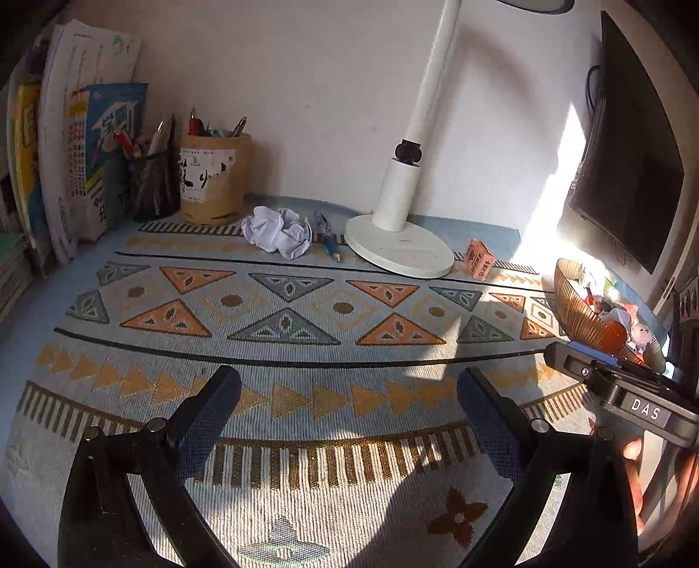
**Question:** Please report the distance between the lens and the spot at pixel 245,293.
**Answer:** 23.2 cm.

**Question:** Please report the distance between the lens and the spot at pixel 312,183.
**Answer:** 39.9 cm.

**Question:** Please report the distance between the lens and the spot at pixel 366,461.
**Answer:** 13.5 cm.

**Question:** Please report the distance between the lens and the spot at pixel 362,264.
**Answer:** 31.5 cm.

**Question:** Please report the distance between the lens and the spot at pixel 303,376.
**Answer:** 17.7 cm.

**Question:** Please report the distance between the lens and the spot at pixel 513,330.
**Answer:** 27.3 cm.

